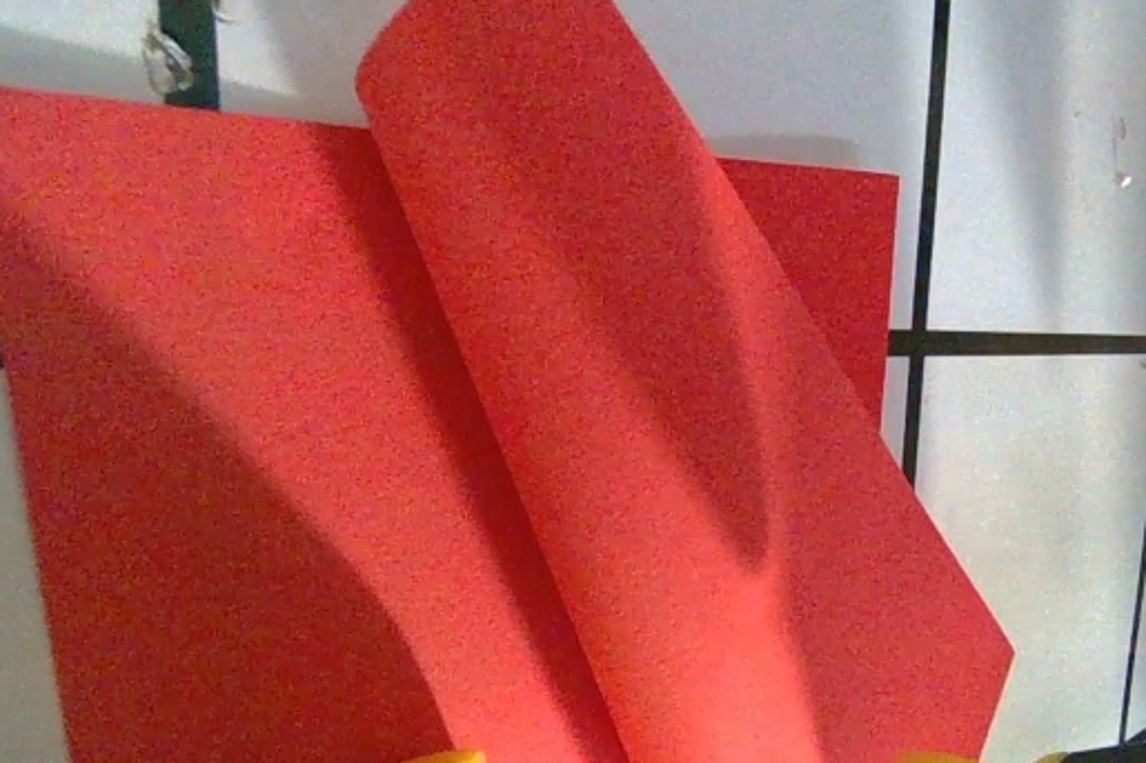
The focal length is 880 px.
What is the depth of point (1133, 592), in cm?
20.7
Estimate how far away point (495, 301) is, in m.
0.077
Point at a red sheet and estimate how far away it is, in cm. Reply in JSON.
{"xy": [323, 568], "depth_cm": 8.0}
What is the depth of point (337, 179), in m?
0.076
